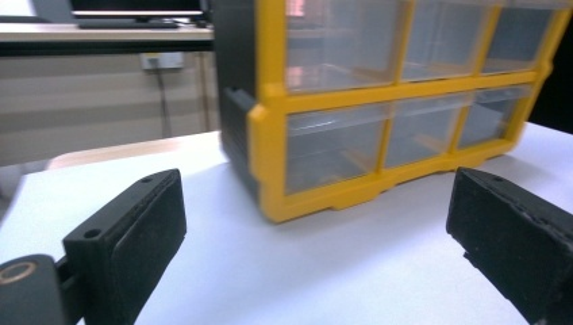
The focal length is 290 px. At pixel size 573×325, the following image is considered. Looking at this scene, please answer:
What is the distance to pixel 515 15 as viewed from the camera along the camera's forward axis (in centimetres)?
31.1

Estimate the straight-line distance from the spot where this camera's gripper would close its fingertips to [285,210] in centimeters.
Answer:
15.9

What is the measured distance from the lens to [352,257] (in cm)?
24.5

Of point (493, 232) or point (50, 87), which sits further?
point (50, 87)

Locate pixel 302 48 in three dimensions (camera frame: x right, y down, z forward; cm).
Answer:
(1.1, -8.4, 21.6)

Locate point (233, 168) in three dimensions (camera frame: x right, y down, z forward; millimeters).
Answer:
(-67, 7, 366)

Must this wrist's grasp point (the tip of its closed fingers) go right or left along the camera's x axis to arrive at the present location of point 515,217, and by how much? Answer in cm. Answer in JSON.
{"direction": "right", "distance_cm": 4.6}

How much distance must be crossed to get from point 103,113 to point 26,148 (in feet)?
1.055

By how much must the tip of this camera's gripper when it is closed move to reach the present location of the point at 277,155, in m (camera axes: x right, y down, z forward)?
(-0.017, -0.014, 0.125)

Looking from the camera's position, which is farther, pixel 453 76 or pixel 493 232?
pixel 453 76

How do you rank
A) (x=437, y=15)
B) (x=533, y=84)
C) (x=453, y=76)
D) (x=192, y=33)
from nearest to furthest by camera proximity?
1. (x=437, y=15)
2. (x=453, y=76)
3. (x=533, y=84)
4. (x=192, y=33)

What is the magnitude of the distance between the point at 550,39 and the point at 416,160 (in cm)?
22.3

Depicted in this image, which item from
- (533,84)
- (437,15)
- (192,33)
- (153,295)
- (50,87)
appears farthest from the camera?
(50,87)

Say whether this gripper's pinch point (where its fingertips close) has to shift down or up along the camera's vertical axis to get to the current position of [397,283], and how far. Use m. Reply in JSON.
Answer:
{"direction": "down", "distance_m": 0.085}

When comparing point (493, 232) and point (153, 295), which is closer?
point (493, 232)

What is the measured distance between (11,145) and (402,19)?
4.865 feet

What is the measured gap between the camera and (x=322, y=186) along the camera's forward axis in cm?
29.3

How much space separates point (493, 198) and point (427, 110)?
24.7cm

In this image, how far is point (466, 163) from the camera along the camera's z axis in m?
0.380

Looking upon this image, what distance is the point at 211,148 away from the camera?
414 millimetres

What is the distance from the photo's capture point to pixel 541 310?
65mm

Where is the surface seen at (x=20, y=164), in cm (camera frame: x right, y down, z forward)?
(-107.8, 0.7, 118.1)

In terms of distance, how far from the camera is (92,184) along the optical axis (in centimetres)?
32.2

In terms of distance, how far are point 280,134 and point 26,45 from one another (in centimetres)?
101.7

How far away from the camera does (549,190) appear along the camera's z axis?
35.0cm

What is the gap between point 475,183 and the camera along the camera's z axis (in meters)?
0.084

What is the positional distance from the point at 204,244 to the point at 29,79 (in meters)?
1.263
